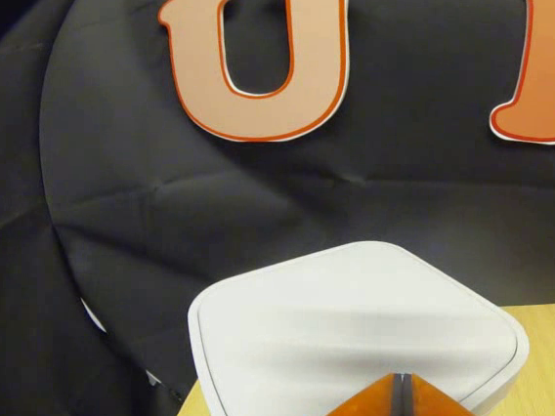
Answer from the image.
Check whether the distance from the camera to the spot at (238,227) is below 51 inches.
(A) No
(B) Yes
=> (B) Yes
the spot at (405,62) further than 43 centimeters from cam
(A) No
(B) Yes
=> (A) No
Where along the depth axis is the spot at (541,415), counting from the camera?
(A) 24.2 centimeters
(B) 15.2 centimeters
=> (A) 24.2 centimeters
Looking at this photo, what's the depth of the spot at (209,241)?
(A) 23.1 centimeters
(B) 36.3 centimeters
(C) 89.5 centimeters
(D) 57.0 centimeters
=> (D) 57.0 centimeters
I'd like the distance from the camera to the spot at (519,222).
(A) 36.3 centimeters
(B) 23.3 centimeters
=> (A) 36.3 centimeters
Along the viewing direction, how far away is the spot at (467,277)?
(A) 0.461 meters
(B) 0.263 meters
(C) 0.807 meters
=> (A) 0.461 meters
